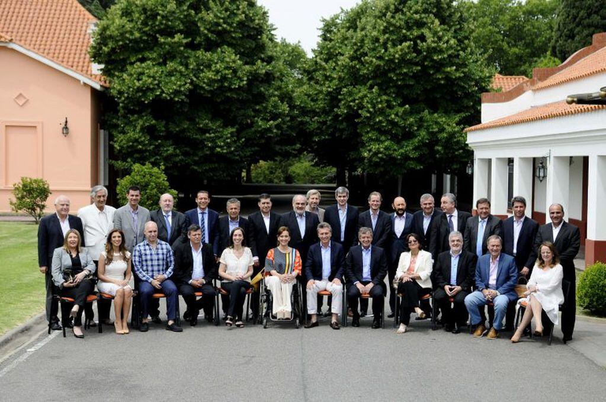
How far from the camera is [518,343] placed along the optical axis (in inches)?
445

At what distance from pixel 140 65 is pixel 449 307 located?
26.0 meters

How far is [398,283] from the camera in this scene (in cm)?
1238

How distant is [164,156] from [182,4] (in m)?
6.79

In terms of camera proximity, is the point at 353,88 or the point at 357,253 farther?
the point at 353,88

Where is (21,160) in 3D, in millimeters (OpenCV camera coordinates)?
(-11888, -1723, 35250)

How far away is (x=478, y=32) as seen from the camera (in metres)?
75.8

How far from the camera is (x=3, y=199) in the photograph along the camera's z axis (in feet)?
114

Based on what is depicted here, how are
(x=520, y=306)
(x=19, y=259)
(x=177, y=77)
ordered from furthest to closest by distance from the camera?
(x=177, y=77) > (x=19, y=259) > (x=520, y=306)

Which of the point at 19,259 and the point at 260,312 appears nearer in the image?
the point at 260,312

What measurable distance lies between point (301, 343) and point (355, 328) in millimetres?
1487

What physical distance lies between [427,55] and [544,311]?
27.7 meters

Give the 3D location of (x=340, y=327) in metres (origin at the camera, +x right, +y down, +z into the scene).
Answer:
(0.56, 1.87, 12.41)

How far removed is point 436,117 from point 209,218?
26.1 metres

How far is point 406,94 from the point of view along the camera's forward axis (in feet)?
127

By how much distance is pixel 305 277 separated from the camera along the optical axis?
12.7 meters

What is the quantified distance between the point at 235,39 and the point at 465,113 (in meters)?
11.1

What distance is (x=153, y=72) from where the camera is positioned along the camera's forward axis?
116 feet

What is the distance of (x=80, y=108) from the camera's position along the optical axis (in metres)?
35.8

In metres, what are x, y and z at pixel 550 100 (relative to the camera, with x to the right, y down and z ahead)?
(8.15, -3.31, 27.52)

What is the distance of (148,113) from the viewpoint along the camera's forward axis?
118ft

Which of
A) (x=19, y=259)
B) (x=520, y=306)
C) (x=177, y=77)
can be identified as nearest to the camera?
(x=520, y=306)

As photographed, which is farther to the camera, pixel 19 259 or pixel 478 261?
pixel 19 259
